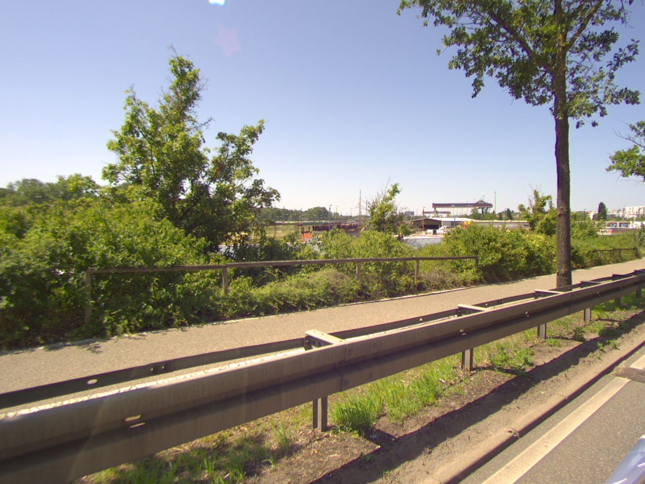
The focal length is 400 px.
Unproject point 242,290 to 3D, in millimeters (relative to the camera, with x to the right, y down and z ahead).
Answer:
(-1307, 766, 6684)

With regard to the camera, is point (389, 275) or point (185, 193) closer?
point (389, 275)

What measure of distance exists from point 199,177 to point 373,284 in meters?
4.69

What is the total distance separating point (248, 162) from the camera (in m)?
10.7

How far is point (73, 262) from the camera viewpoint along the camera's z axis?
5.34m

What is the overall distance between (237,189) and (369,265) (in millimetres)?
3825

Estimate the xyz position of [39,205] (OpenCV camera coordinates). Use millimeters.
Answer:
(-3904, -486, 5649)

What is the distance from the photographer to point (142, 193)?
27.9 ft

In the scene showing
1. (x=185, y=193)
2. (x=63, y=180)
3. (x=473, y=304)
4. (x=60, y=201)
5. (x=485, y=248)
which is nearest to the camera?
(x=60, y=201)

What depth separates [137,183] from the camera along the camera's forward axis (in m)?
9.53

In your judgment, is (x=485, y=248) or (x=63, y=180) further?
(x=485, y=248)

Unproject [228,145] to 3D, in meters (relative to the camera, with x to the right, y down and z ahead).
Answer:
(-2.16, -2.14, 9.29)

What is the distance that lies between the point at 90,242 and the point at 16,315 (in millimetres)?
1213

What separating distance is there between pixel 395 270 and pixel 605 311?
4.20 m

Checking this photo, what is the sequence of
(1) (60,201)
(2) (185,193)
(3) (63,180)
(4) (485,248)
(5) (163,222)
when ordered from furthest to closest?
(4) (485,248) > (2) (185,193) > (3) (63,180) > (5) (163,222) > (1) (60,201)

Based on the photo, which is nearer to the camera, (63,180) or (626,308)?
(626,308)

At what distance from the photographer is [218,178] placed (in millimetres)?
9522

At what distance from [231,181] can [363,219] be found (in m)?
9.96

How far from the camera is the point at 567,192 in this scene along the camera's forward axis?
7.58 metres

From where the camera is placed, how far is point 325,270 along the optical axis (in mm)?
8260

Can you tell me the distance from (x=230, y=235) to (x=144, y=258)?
2778 mm

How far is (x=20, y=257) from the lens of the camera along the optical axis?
4806 mm

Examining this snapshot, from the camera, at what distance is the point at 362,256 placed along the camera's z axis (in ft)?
27.3
